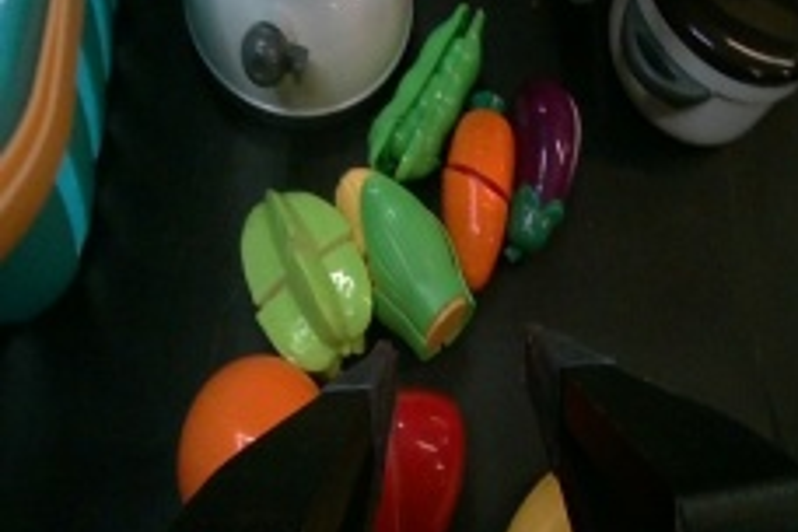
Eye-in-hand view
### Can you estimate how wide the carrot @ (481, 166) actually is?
0.032 metres

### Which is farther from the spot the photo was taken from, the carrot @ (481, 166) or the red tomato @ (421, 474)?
the carrot

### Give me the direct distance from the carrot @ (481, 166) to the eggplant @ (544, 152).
0.036 metres

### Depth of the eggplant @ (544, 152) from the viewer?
0.278 metres

